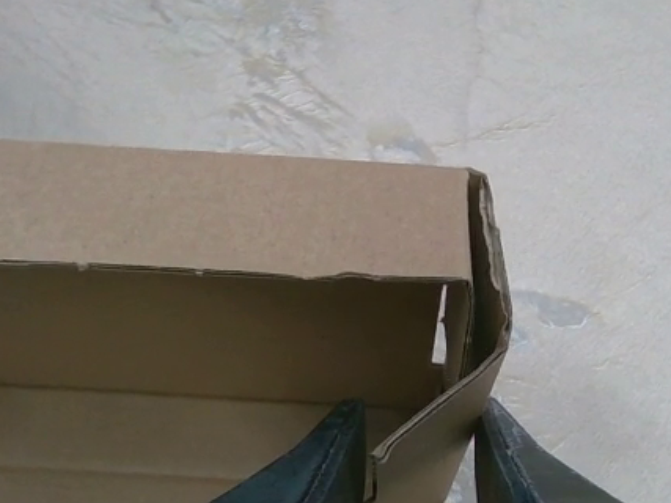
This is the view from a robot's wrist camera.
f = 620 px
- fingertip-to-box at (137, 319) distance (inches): 3.5
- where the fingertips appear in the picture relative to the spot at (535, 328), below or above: below
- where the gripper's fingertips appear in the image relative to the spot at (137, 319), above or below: below
